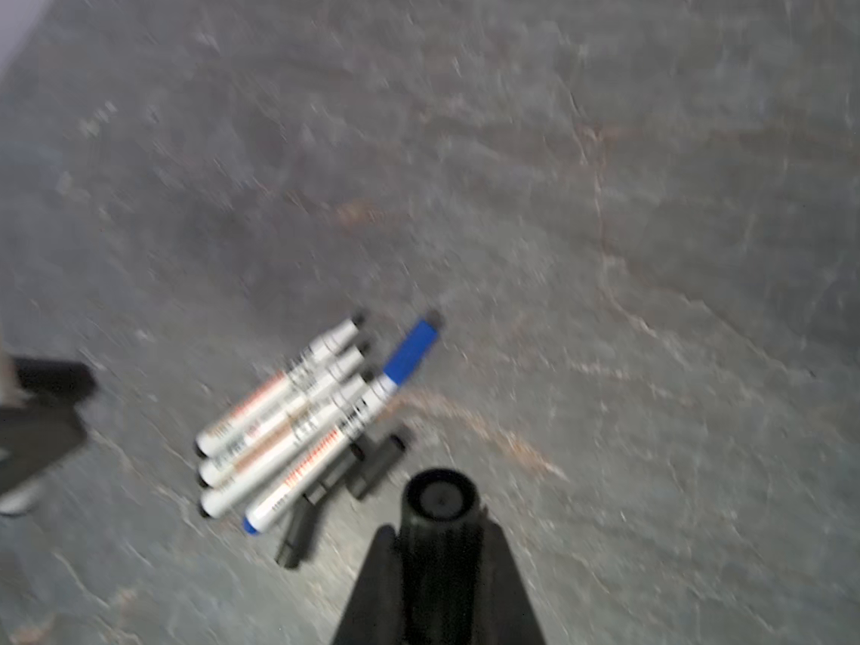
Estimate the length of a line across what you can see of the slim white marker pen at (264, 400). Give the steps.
True size: about 12.2 cm
Opposite edges: (200, 453), (363, 320)
Apparent size = sqrt((363 - 200)^2 + (453 - 320)^2) = 210 px
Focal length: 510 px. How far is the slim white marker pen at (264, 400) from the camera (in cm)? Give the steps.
Distance from the camera = focal length * true size / apparent size = 510 * 12.2 / 210 = 29.6 cm
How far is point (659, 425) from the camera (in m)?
0.238
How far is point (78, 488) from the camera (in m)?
0.339
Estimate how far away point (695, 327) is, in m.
0.243
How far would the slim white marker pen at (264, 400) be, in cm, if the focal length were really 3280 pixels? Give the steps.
Distance from the camera = focal length * true size / apparent size = 3280 * 12.2 / 210 = 190.6 cm
